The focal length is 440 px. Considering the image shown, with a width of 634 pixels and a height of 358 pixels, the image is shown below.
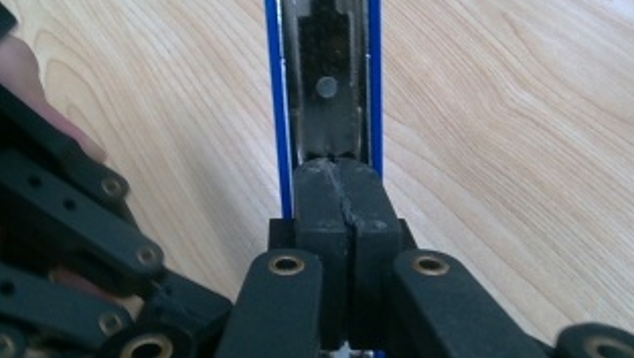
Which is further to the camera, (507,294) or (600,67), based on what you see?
(600,67)

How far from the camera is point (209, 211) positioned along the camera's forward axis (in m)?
0.18

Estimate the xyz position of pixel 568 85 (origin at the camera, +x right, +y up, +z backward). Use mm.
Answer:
(122, 45, -219)

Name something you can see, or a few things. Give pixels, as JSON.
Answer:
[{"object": "blue stapler lid", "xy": [274, 83]}]

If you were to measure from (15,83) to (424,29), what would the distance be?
0.639 ft

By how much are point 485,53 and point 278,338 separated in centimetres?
21.5

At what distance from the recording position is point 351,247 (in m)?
0.08

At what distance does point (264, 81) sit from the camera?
8.71 inches

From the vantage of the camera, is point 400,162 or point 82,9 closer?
point 400,162

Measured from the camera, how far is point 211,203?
185 mm

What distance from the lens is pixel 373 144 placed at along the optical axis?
107 millimetres

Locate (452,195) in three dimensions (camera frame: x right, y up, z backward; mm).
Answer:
(56, -7, -186)

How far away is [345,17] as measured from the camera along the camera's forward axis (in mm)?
94

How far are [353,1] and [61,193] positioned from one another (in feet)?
0.28

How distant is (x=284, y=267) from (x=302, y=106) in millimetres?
42

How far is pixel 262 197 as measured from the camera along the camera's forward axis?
0.19 meters

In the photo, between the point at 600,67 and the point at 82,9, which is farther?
the point at 82,9

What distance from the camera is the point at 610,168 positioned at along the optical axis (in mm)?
193
